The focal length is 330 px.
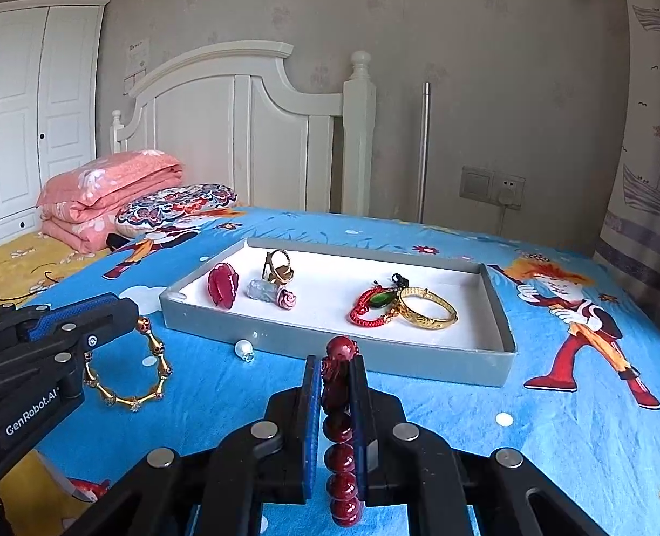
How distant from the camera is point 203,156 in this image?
122.0 centimetres

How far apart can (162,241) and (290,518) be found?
480 mm

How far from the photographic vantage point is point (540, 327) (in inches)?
11.41

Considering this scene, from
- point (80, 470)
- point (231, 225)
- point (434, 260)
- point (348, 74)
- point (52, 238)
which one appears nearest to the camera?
point (80, 470)

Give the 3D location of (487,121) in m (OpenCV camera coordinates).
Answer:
(0.417, -0.397, 0.758)

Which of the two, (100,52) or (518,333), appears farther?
(100,52)

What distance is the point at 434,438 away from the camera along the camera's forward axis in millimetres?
71

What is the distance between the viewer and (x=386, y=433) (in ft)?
0.251

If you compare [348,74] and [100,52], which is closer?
[348,74]

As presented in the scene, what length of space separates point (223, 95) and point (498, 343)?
1223 millimetres

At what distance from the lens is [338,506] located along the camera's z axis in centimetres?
11.6

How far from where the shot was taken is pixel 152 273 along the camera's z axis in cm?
39.2

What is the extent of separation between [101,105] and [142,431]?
2.383 meters

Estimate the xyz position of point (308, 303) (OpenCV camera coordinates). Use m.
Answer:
(-0.021, 0.035, 0.326)

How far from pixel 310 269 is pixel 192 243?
0.724 feet

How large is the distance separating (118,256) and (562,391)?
583 mm

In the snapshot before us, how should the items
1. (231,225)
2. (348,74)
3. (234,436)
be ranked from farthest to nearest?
1. (348,74)
2. (231,225)
3. (234,436)

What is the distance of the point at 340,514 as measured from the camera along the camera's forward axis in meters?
0.117

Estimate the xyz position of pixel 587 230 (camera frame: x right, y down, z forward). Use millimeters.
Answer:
(698, -113, 704)

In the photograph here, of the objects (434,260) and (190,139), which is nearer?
(434,260)

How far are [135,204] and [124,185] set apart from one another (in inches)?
12.75

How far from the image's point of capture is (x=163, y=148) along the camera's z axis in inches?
52.76

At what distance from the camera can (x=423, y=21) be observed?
28.75 inches
